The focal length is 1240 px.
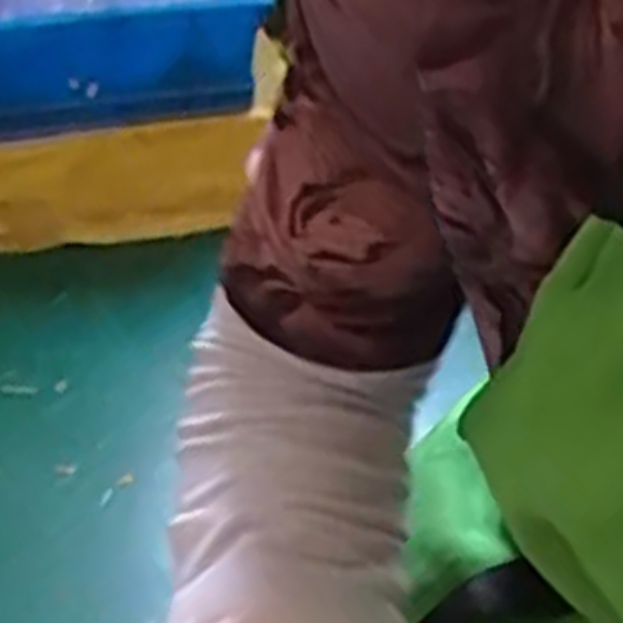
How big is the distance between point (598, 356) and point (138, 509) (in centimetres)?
108.0

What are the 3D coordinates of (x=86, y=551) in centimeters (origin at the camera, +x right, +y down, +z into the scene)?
(-23.8, 25.4, 129.0)

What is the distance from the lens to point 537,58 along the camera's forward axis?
0.300 metres

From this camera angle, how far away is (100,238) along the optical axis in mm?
1643

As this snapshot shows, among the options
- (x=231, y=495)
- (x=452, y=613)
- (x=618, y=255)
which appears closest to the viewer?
(x=618, y=255)

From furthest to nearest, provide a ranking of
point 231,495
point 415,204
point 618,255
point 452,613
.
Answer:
point 452,613 → point 231,495 → point 415,204 → point 618,255

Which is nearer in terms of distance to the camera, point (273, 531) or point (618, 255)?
point (618, 255)

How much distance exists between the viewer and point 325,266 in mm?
385

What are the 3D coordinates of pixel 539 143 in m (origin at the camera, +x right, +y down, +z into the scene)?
(0.054, -0.039, 0.306)

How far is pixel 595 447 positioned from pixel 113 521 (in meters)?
1.058

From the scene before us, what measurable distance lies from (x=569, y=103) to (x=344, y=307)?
4.62 inches

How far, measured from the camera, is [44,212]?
158.7 centimetres

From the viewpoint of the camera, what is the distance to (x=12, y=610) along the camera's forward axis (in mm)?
1223

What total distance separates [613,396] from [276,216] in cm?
12.7

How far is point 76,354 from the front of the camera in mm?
1487

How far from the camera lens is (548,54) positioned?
29.9cm

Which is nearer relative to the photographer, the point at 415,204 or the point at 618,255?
the point at 618,255

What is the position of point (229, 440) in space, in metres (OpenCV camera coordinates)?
(-0.027, 0.043, 0.415)

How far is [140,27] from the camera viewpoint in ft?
5.058

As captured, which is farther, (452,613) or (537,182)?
(452,613)

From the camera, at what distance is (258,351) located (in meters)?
0.429

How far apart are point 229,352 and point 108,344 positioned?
108.7cm
